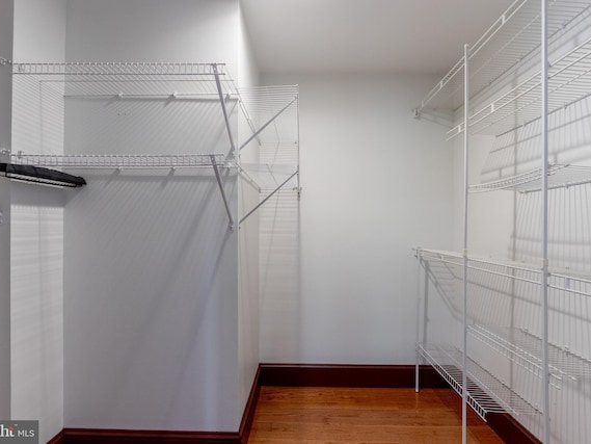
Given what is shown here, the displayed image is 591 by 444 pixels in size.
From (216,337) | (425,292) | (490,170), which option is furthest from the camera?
(425,292)

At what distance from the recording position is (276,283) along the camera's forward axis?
242 cm

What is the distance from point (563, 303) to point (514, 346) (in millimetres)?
344

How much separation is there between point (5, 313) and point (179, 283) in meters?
0.64

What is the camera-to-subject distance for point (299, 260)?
2.42 meters

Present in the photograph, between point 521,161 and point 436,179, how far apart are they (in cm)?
72

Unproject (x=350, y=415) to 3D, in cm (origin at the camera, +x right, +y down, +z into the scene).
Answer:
(33, 116, 199)

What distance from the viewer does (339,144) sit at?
95.6 inches

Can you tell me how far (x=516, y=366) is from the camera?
5.63 ft

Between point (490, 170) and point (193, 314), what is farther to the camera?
point (490, 170)

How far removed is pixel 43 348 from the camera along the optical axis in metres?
1.46

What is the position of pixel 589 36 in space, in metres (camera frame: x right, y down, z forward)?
(1.17, -0.73, 1.30)

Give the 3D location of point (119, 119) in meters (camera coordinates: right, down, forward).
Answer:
(-0.84, -0.49, 1.61)

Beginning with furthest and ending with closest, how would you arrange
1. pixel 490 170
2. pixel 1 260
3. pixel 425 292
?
pixel 425 292 → pixel 490 170 → pixel 1 260

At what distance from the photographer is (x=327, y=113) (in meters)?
2.43

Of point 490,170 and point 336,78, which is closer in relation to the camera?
point 490,170

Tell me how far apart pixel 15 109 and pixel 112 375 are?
48.5 inches

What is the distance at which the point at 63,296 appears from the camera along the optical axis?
159 centimetres

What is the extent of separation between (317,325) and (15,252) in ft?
5.83

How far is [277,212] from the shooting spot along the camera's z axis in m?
2.43

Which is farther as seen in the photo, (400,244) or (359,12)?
(400,244)

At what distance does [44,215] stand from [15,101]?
1.55ft

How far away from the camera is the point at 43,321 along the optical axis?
1.47 metres
